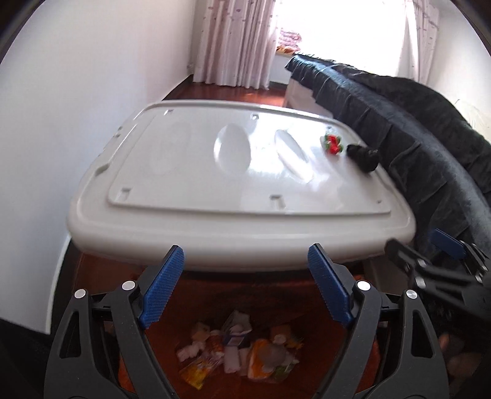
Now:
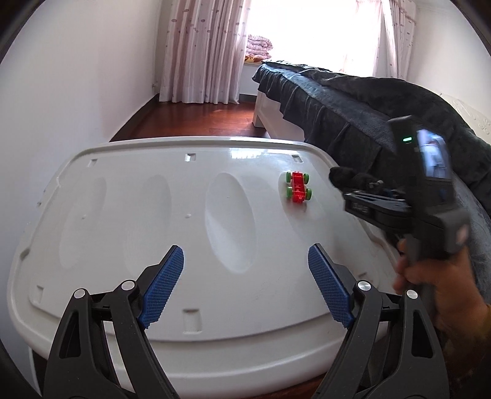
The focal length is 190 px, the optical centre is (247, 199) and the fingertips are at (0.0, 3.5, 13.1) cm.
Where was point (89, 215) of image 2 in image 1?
[177, 143]
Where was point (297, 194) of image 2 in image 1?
[333, 147]
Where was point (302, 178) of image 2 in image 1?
[335, 140]
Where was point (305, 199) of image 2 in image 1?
[338, 152]
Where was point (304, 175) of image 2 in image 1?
[337, 138]
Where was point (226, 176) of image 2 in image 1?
[283, 132]
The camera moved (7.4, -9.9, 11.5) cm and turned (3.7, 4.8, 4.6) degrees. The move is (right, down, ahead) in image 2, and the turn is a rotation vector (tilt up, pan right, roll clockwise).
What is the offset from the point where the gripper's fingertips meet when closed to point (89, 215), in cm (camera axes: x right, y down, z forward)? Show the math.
Same point in image 1: (177, 143)
Lens distortion: too large to triangulate
Depth by eye: about 21.2 cm
Right of the camera: about -23.9 cm
Down from the camera: about 2.3 cm
Offset = (right, down, depth) - fingertips = (-23.9, 2.3, 21.2) - (0.0, 3.5, 13.1) = (-23.9, -1.2, 8.1) cm
Between the fingers? no
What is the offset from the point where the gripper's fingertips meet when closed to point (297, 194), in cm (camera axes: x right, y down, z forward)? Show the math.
Same point in image 1: (333, 147)
Lens distortion: too large to triangulate
Depth by eye: about 29.8 cm
Right of the camera: about 8.1 cm
Down from the camera: about -0.8 cm
Offset = (right, down, depth) - fingertips = (8.1, -0.8, 29.8) - (0.0, 3.5, 13.1) = (8.1, -4.3, 16.7) cm
Between the fingers? no
